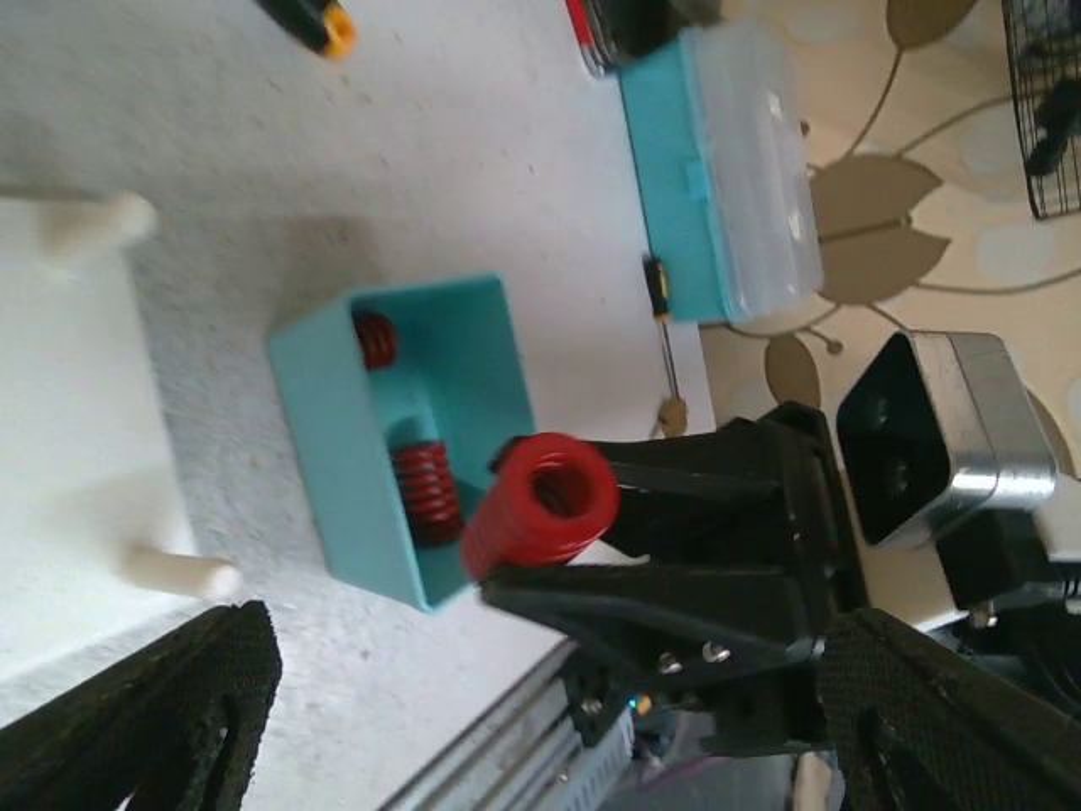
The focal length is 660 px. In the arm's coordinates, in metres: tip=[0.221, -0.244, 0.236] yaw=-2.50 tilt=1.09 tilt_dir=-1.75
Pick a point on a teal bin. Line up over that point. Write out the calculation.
Teal bin: at (456, 389)
Where the gripper would land: (44, 592)
Gap right in the picture ≈ 0.183 m
Gap up in the picture ≈ 0.104 m
Picture right, in the arm's axes = (cos(yaw), sin(yaw)) = (cos(-2.50), sin(-2.50)) = (-0.801, -0.598)
Picture up, in the arm's axes = (-sin(yaw), cos(yaw)) = (0.598, -0.801)
Move = gap right × picture right + gap up × picture up = 0.183 × (-0.801, -0.598) + 0.104 × (0.598, -0.801) = (-0.084, -0.193) m
Goal = tip + move = (0.221, -0.244) + (-0.084, -0.193) = (0.137, -0.437) m
Distance to move = √((-0.084)² + (-0.193)²) = 0.210 m
Lined up before moving (within 0.02 m)? 0.210 ≥ 0.02, so no
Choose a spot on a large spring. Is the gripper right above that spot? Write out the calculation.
Large spring: at (423, 465)
Where the gripper would land: (44, 592)
Gap right in the picture ≈ 0.163 m
Gap up in the picture ≈ 0.059 m
Picture right, in the arm's axes = (cos(yaw), sin(yaw)) = (cos(-2.50), sin(-2.50)) = (-0.801, -0.598)
Picture up, in the arm's axes = (-sin(yaw), cos(yaw)) = (0.598, -0.801)
Move = gap right × picture right + gap up × picture up = 0.163 × (-0.801, -0.598) + 0.059 × (0.598, -0.801) = (-0.095, -0.145) m
Goal = tip + move = (0.221, -0.244) + (-0.095, -0.145) = (0.126, -0.389) m
Distance to move = √((-0.095)² + (-0.145)²) = 0.173 m
Lined up (within 0.02 m)? 0.173 ≥ 0.02, so no
